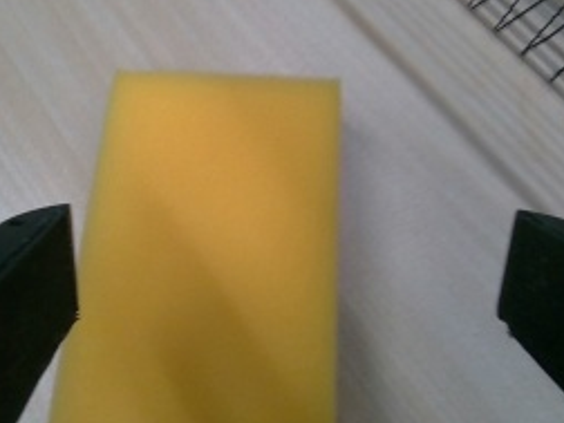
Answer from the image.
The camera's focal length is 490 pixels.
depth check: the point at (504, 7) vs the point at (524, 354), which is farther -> Looks like the point at (504, 7).
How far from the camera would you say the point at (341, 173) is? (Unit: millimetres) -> Somewhere near 168 mm.
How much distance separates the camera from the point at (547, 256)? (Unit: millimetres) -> The camera is 82 mm from the point at (547, 256).
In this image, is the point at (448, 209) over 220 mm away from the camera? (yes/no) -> no
